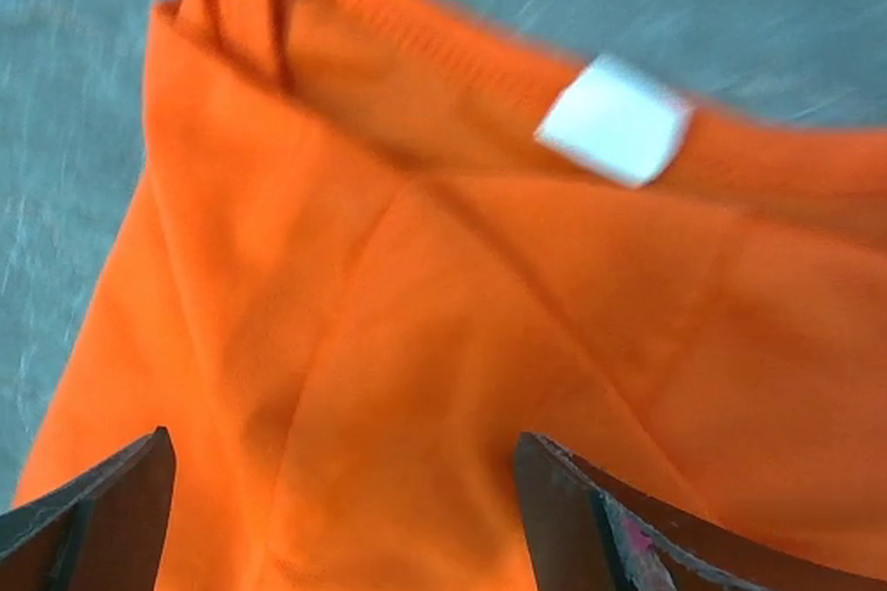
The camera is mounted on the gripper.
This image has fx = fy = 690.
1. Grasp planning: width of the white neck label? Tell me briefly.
About 28 mm across.
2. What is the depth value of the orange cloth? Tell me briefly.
Looks like 164 mm.
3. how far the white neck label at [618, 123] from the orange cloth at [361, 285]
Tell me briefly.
Around 67 mm, point to point.
